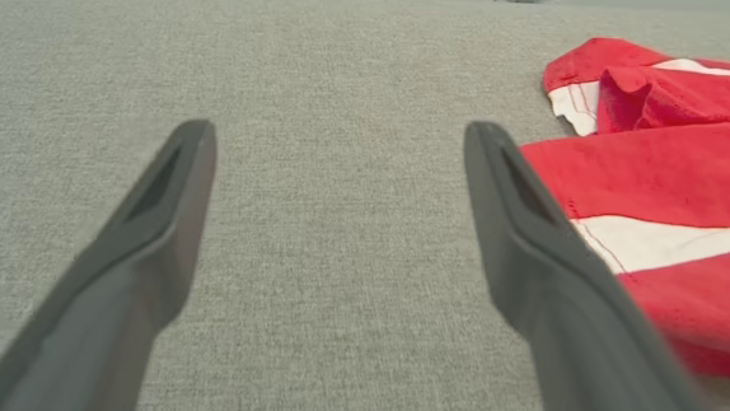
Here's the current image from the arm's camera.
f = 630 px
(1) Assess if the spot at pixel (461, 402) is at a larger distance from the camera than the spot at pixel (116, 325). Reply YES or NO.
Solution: YES
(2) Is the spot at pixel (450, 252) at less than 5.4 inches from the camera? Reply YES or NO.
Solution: NO
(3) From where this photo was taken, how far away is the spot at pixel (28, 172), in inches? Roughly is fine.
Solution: 10 inches
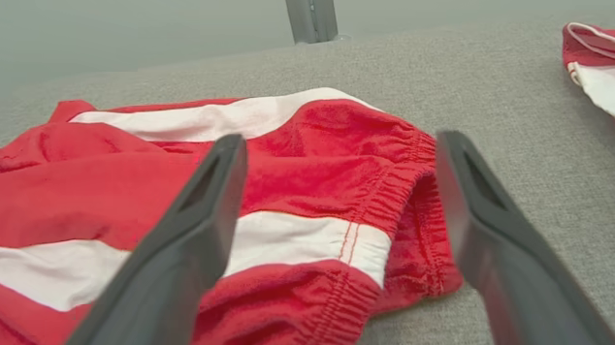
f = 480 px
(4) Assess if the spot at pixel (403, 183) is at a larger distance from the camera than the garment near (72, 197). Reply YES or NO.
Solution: NO
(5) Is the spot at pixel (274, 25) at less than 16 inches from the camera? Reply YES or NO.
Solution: NO
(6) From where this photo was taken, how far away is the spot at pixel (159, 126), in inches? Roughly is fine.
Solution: 13 inches
